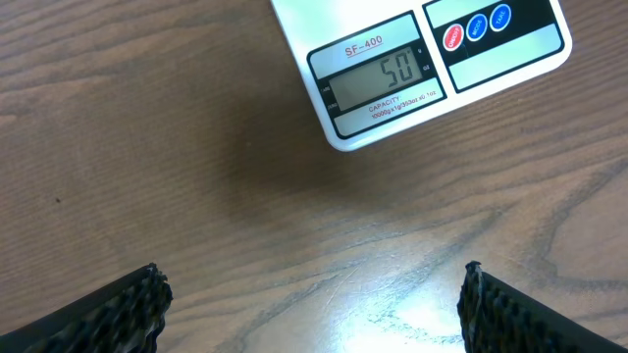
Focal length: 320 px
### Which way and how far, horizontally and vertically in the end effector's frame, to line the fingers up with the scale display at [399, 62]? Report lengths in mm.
50 millimetres right; 51 millimetres up

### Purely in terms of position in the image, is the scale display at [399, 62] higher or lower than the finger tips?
higher

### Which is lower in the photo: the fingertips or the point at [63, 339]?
the point at [63, 339]

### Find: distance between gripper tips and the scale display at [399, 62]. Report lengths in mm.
around 143 millimetres

